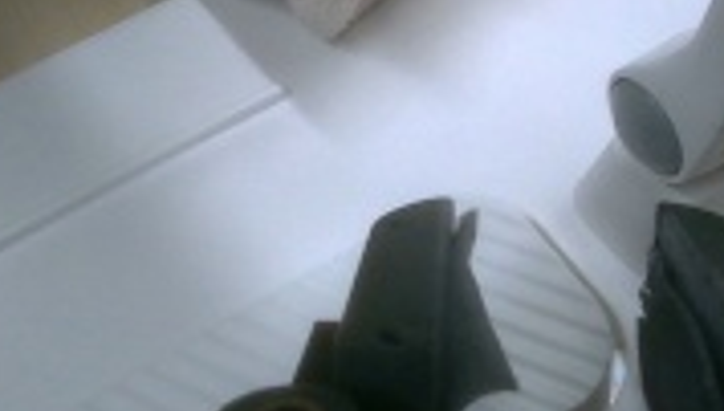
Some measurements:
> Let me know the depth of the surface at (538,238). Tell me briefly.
Looks like 0.118 meters.
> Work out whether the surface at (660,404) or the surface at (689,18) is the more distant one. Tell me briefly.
The surface at (689,18) is further away.
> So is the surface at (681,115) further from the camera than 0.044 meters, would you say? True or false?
true
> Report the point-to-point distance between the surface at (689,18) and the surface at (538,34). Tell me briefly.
About 0.025 meters apart.
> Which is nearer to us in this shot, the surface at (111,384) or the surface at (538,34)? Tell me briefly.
Going with the surface at (111,384).
